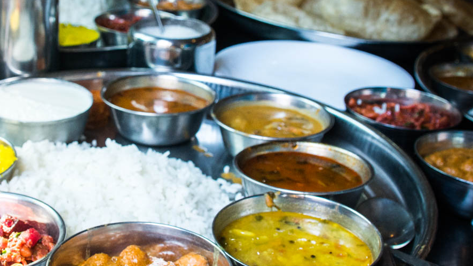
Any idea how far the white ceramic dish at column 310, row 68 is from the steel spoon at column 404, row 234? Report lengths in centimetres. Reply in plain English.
approx 26.3 cm
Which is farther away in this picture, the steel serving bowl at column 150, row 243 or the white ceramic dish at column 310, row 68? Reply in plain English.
The white ceramic dish.
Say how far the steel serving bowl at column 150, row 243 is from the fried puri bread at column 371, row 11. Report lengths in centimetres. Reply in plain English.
Around 41.9 cm.
